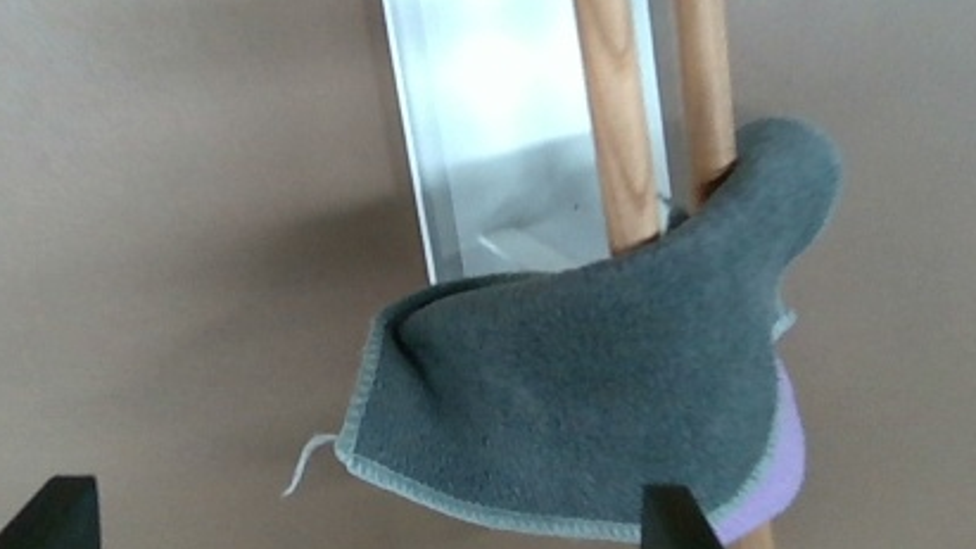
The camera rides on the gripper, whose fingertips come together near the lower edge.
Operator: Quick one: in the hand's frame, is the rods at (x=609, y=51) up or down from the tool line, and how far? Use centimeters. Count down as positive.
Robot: -9.1
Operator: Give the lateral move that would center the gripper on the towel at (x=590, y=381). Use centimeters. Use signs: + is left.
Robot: -5.6
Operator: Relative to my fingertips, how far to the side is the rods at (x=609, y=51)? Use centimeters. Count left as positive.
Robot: -5.7
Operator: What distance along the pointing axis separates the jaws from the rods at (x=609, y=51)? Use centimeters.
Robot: 8.7
